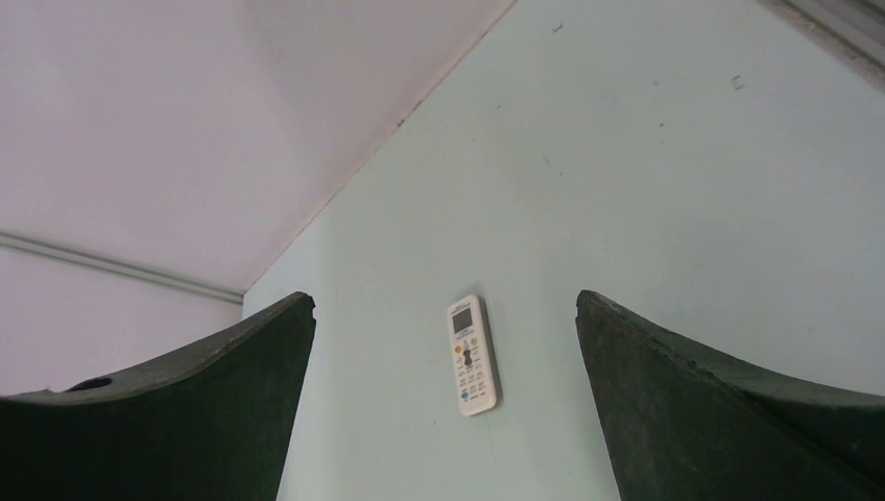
How far is the fingertip position from the remote control? A rough figure will do. Tell me briefly. approx 38 centimeters
